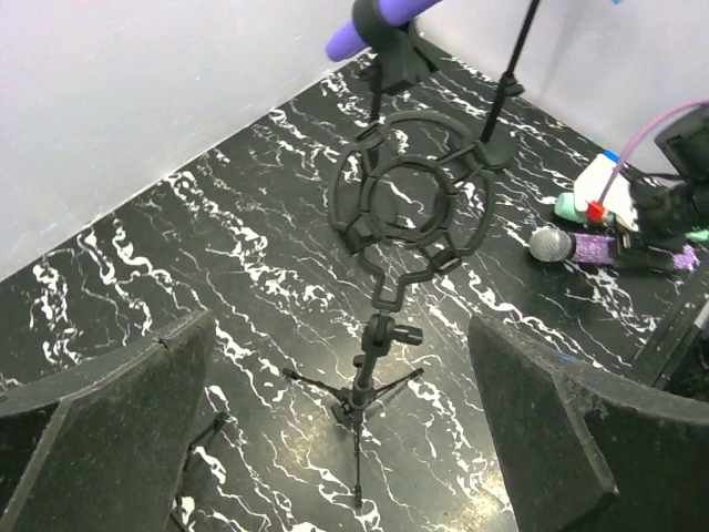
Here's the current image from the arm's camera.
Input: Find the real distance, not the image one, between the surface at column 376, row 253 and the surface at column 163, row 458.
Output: 22 inches
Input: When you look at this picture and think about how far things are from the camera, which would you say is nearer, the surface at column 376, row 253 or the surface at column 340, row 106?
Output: The surface at column 376, row 253
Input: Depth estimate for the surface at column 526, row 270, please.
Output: 26 inches
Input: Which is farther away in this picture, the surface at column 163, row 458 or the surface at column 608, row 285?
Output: The surface at column 608, row 285
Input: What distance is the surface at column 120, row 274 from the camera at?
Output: 25 inches
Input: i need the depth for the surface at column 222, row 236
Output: 26 inches
